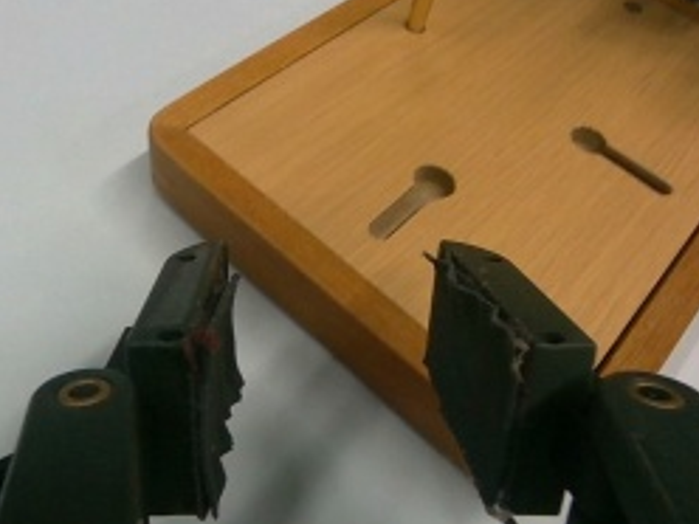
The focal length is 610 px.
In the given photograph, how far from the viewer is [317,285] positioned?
129mm

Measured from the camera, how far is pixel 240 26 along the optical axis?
0.201 metres

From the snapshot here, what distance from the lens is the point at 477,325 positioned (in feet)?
0.282

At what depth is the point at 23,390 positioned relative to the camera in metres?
0.124

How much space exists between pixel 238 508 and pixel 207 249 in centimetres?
5.7

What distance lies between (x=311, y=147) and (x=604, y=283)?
0.073m

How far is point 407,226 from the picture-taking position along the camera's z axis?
142mm

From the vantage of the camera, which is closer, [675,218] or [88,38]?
[675,218]

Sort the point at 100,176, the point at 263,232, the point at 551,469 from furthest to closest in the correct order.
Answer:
1. the point at 100,176
2. the point at 263,232
3. the point at 551,469

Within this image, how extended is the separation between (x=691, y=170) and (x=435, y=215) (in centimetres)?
7.4

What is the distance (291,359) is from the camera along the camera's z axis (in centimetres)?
14.1

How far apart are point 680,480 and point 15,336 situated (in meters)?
0.127

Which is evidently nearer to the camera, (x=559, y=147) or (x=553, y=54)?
(x=559, y=147)

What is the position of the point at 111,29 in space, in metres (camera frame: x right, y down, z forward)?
(-0.076, -0.075, 0.189)

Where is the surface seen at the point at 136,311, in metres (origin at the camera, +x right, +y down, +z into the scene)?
(-0.050, 0.012, 0.139)

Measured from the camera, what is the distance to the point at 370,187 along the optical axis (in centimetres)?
14.6

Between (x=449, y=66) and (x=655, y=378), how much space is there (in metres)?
0.121

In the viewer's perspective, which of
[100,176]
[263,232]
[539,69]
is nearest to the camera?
[263,232]

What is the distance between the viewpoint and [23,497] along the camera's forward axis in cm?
5.2

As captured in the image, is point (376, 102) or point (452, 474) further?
point (376, 102)

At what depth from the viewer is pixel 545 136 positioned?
0.548 ft

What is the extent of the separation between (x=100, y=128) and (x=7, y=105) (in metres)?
0.028

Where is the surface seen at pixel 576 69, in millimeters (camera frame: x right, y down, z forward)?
(64, -55, 185)
